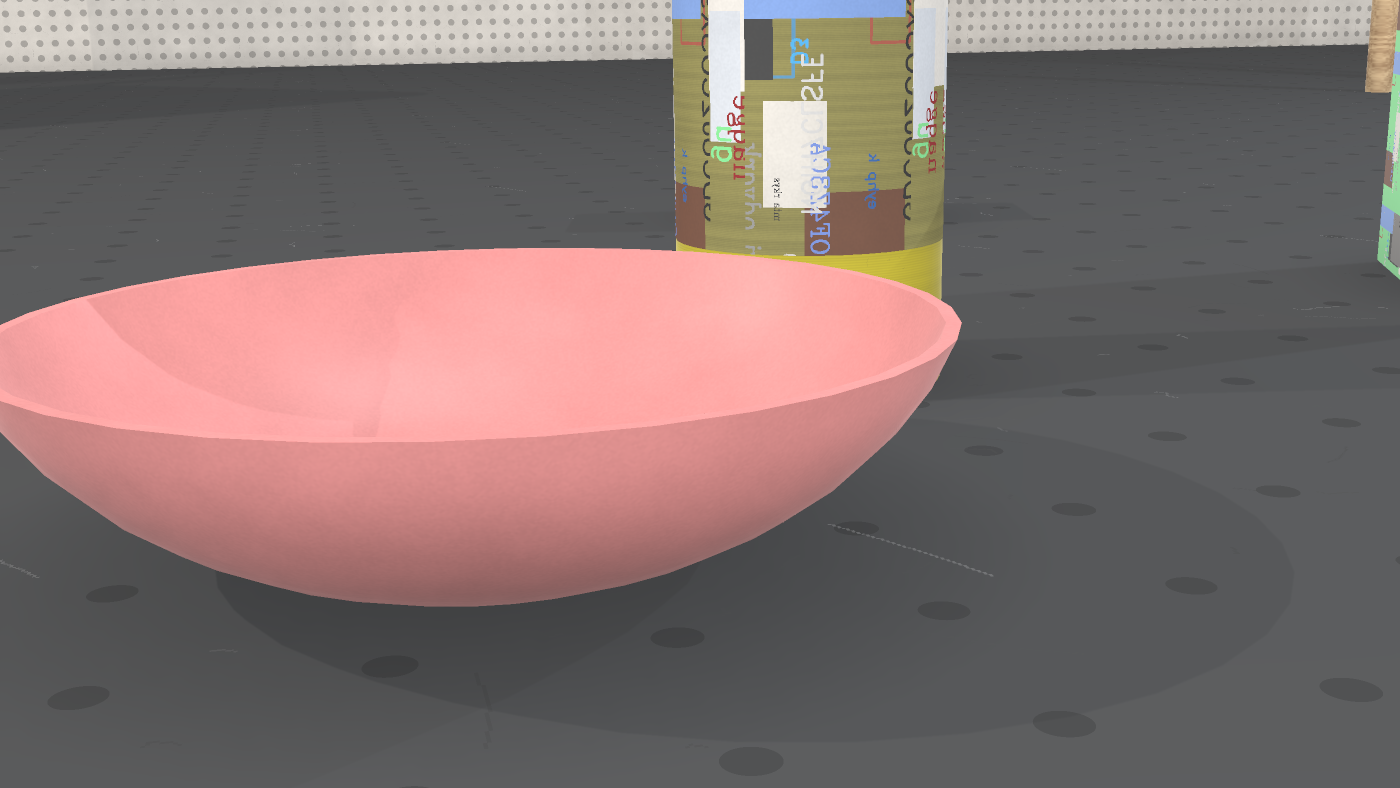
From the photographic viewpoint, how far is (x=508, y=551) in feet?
0.834

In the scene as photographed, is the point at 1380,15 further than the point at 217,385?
Yes

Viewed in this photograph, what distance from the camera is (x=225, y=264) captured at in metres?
0.693

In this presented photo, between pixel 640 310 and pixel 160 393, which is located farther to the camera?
pixel 640 310

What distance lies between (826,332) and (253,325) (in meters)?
0.135

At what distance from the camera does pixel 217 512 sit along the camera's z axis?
9.84 inches

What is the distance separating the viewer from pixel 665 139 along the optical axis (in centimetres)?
129.8

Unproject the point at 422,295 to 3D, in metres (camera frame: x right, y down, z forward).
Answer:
(-0.069, -0.025, 0.409)

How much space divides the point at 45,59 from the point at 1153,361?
9.215 feet

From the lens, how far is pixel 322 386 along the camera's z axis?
1.270 ft

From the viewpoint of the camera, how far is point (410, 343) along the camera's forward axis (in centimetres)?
40.3

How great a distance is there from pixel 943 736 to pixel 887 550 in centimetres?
8.4

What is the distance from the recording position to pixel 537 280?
16.28 inches

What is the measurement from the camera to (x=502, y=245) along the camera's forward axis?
2.420 ft

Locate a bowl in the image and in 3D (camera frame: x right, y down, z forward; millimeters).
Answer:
(468, 378), at (-57, -4, 400)

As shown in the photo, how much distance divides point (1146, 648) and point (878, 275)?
18.3 cm

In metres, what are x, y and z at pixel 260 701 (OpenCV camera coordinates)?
(-0.069, 0.048, 0.256)

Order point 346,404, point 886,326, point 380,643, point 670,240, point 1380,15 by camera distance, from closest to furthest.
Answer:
point 380,643, point 886,326, point 346,404, point 670,240, point 1380,15
